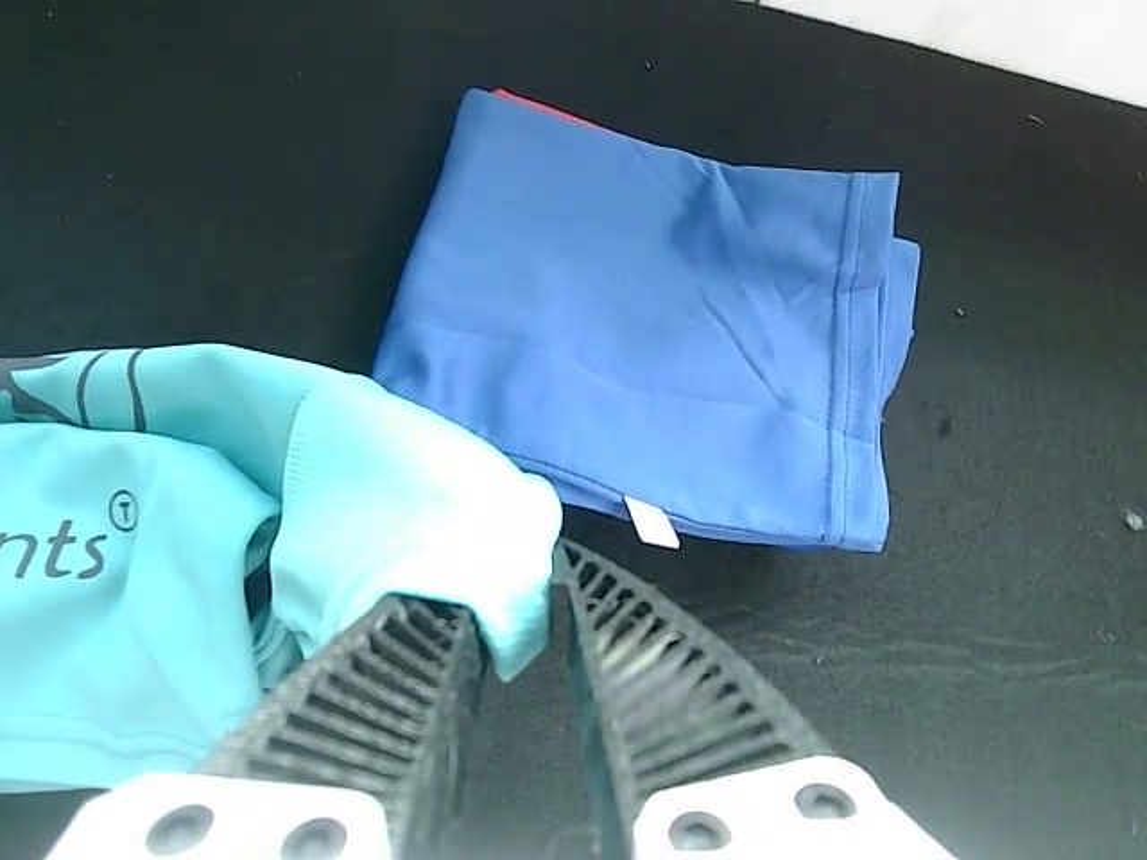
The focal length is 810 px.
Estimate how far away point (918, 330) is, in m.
0.36
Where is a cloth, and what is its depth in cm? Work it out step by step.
Position in the image: (671, 326)
Edge pixels: (403, 276), (897, 374)
Apparent size = sqrt((897 - 403)**2 + (374 - 276)**2) = 504 px
Physical size ~ 18.5 cm
Distance from the camera = focal length * physical size / apparent size = 810 * 18.5 / 504 = 29.7 cm
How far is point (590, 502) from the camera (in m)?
0.26
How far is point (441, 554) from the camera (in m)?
0.12
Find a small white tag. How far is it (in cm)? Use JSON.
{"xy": [651, 520], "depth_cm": 26.3}
